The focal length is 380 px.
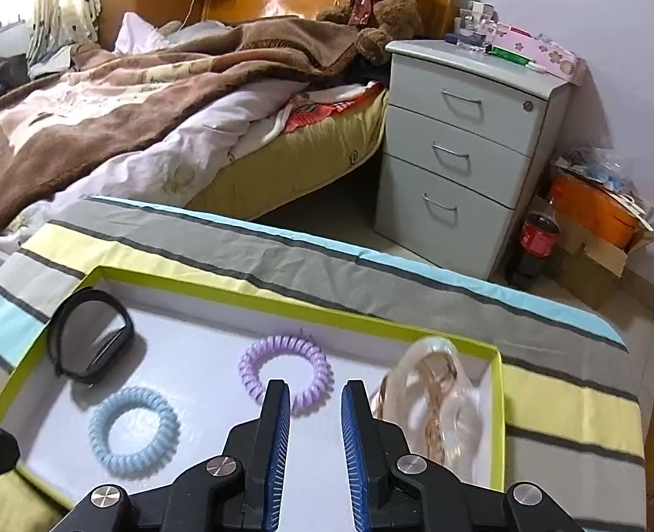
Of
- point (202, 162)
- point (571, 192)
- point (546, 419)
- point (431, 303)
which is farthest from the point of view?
point (571, 192)

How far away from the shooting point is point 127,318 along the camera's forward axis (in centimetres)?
22.1

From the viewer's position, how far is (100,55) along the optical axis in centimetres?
141.7

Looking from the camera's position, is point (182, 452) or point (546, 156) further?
point (546, 156)

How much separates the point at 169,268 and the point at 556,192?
39.03 inches

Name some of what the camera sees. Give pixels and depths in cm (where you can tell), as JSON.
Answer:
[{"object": "grey nightstand", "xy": [470, 155], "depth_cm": 82.5}, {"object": "tray", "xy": [254, 303], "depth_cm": 22.8}, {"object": "blue tie", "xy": [134, 433]}, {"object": "brown blanket", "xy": [69, 131], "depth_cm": 64.8}, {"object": "purple tie", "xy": [285, 368]}]

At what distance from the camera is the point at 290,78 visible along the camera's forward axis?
0.828 m

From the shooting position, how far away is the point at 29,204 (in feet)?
1.520

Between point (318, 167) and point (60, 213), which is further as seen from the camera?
point (318, 167)

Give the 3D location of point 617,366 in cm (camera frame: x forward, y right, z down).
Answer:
(22.8, 23.1, 7.3)

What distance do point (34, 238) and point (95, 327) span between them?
0.619ft

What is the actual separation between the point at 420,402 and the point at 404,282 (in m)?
0.124

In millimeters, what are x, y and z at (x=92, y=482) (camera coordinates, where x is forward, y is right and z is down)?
(154, -129, 117)

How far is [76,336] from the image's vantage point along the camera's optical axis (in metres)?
0.217

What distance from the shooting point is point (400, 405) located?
170mm

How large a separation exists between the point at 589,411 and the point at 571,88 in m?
1.072

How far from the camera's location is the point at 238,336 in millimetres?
238

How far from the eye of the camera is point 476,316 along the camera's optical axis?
26.2 centimetres
